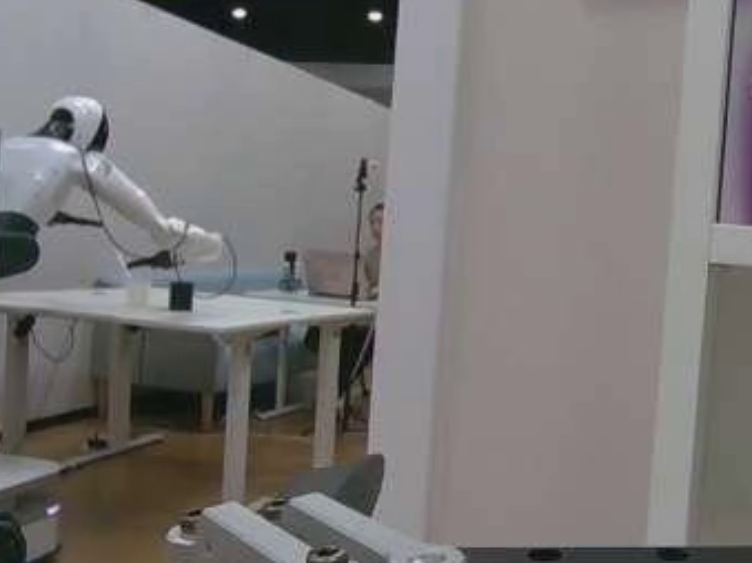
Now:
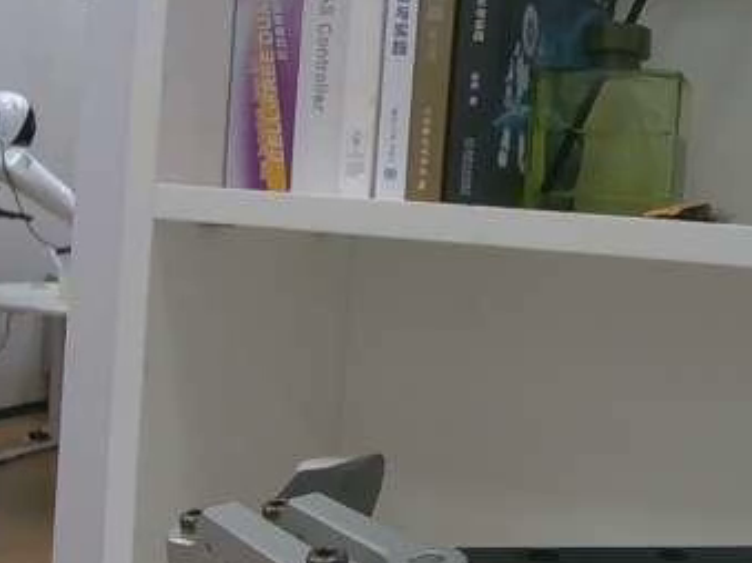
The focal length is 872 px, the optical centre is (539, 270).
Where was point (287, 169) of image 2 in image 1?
out of view
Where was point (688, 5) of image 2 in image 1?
out of view
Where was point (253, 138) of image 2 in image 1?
out of view
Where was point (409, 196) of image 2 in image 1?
out of view
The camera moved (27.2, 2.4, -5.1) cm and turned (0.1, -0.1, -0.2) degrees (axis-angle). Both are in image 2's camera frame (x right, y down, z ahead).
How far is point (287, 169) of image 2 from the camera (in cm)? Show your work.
In image 1: out of view, so can't triangulate
Depth by eye ≈ 48.6 cm
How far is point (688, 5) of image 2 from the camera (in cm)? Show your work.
In image 1: out of view, so can't triangulate
Depth by eye ≈ 61.0 cm
